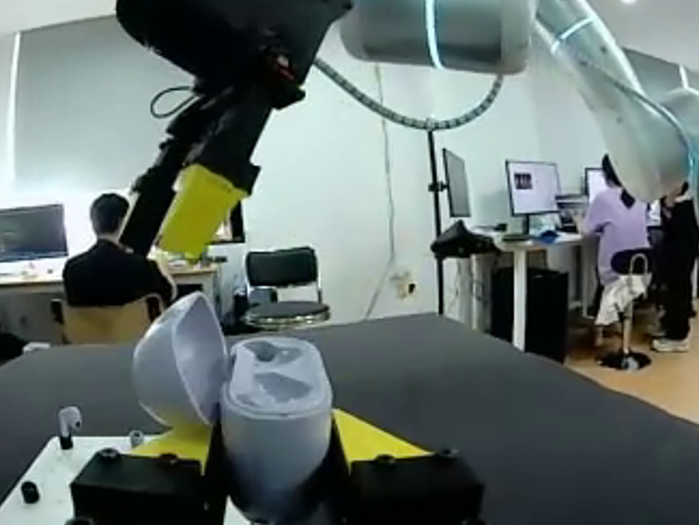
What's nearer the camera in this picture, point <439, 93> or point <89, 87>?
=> point <89, 87>
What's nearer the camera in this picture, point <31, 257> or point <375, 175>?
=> point <31, 257>
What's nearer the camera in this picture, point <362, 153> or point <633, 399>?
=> point <633, 399>
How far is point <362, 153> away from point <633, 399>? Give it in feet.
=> 9.2 feet
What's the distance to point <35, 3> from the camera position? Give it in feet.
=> 6.6 feet
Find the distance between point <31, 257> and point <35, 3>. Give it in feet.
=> 5.5 feet
